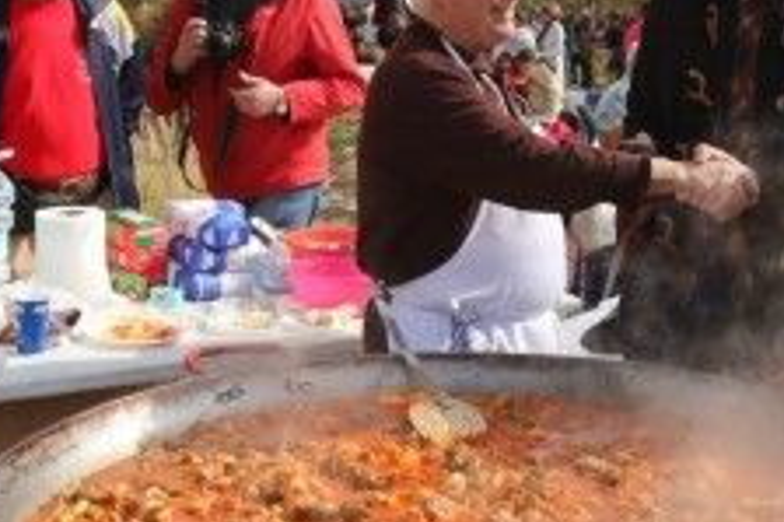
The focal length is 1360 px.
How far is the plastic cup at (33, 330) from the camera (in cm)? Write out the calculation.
Opposite edges: (33, 298), (33, 354)
True span ~ 14.9 cm
Apparent span = 354 - 298 = 56 px
Distance from the camera = focal length * true span / apparent span = 1360 * 14.9 / 56 = 361.9 cm
